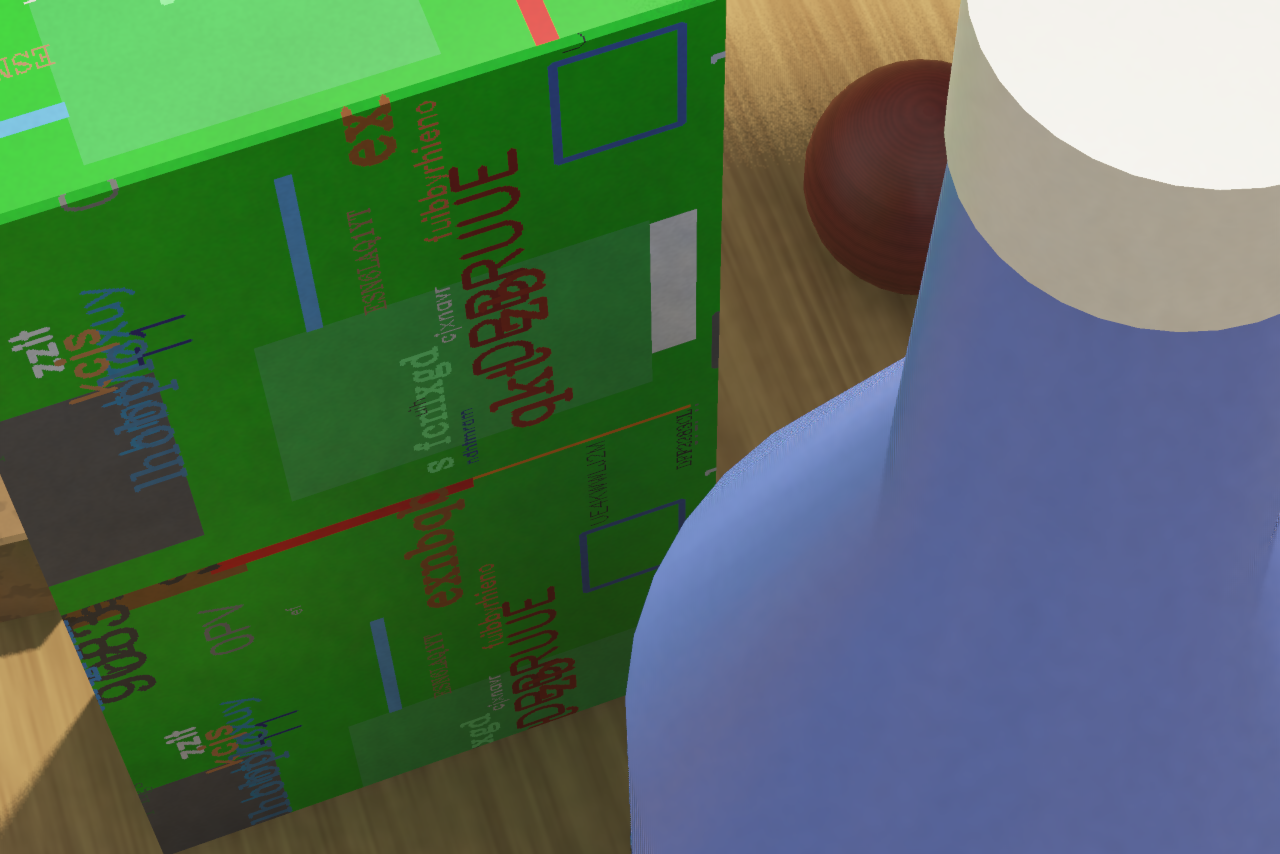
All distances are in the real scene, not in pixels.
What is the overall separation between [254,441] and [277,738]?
90 mm

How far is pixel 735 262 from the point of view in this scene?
0.53m

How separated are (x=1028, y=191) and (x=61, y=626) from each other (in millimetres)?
335

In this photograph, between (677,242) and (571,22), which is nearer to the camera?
(571,22)

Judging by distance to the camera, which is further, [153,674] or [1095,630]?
[153,674]

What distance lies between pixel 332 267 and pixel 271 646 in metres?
0.09

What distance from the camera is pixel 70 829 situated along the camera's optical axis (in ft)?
1.58

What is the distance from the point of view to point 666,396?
0.41m

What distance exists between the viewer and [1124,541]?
223mm

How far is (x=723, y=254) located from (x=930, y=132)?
0.170 feet

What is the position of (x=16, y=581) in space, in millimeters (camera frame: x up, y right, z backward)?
(-25, -100, -488)

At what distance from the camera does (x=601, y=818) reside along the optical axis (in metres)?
0.48

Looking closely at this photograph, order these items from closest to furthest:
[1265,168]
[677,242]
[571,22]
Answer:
[1265,168] → [571,22] → [677,242]

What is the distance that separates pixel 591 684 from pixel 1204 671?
9.74 inches

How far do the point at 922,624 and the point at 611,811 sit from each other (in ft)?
0.81

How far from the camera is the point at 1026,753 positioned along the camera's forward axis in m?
0.25

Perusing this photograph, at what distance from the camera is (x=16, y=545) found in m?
0.48

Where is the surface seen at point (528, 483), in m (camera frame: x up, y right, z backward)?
(-0.008, -0.015, -0.416)

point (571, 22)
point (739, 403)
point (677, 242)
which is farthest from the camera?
point (739, 403)

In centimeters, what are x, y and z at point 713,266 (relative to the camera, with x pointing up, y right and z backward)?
(2.0, 0.9, -38.4)

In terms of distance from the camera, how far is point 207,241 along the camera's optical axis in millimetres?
338

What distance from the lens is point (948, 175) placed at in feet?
0.68
